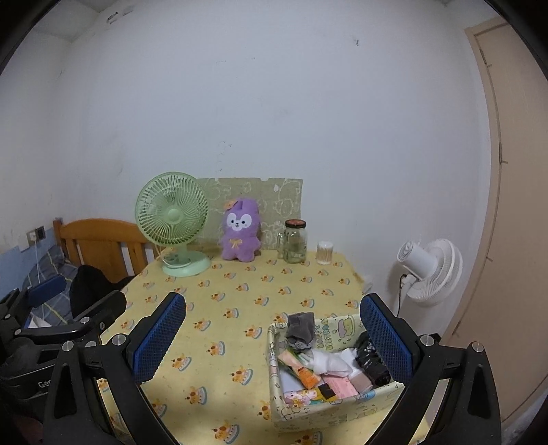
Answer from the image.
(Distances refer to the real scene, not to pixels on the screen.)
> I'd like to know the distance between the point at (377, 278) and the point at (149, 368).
96.3 centimetres
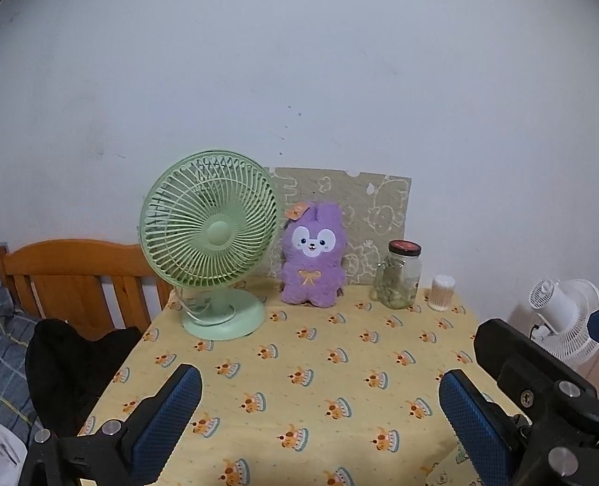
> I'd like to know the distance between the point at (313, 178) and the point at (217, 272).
32.6 centimetres
